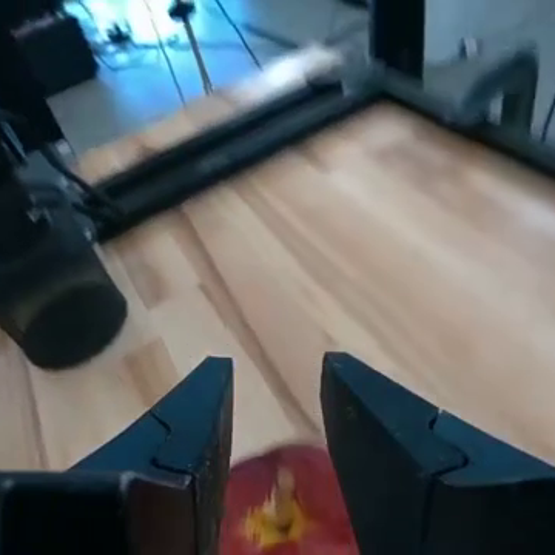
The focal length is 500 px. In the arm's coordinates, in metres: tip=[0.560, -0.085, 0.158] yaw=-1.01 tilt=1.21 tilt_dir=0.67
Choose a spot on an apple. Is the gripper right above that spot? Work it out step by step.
Apple: at (278, 501)
Where the gripper would land: (334, 516)
Error right in the image ≈ -0.018 m
Error up in the image ≈ 0.007 m
Image right, in the arm's axes = (cos(yaw), sin(yaw)) = (cos(-1.01), sin(-1.01)) = (0.532, -0.847)
Image up, in the arm's axes = (-sin(yaw), cos(yaw)) = (0.847, 0.532)
Move = error right × image right + error up × image up = -0.018 × (0.532, -0.847) + 0.007 × (0.847, 0.532) = (-0.004, 0.019) m
New position = tip + move = (0.560, -0.085) + (-0.004, 0.019) = (0.556, -0.066) m
Distance to move = √((-0.004)² + 0.019²) = 0.019 m
Lined up (within 0.02 m)? 0.019 < 0.02, so yes
